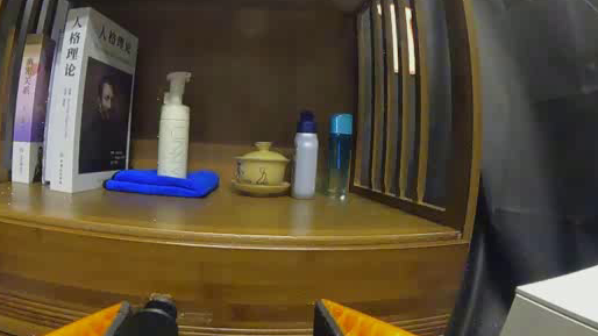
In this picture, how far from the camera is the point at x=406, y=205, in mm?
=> The point at x=406, y=205 sits about 453mm away.
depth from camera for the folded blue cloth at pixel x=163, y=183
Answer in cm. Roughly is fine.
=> That's 48cm.
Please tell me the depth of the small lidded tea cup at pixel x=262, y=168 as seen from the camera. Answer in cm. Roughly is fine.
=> 53cm or so.
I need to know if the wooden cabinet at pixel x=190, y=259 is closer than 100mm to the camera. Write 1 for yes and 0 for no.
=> 0
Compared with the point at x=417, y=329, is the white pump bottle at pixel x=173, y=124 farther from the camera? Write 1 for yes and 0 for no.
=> 1
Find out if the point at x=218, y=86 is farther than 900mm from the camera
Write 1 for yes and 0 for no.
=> 0
